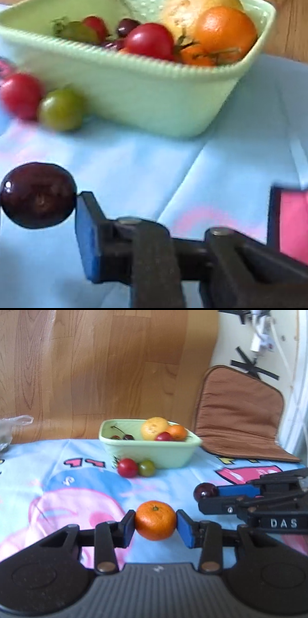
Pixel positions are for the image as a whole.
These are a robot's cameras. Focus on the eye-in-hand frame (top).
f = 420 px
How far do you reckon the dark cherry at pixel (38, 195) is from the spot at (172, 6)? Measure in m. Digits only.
0.223
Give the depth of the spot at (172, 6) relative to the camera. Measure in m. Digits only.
0.308
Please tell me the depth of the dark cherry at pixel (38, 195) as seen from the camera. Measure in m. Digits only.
0.129
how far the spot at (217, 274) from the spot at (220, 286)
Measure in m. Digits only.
0.003
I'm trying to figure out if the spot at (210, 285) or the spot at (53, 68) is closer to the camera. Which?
spot at (210, 285)
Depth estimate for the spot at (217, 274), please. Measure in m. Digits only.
0.085
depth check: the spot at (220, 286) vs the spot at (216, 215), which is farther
spot at (216, 215)
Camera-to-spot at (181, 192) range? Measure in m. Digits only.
0.213
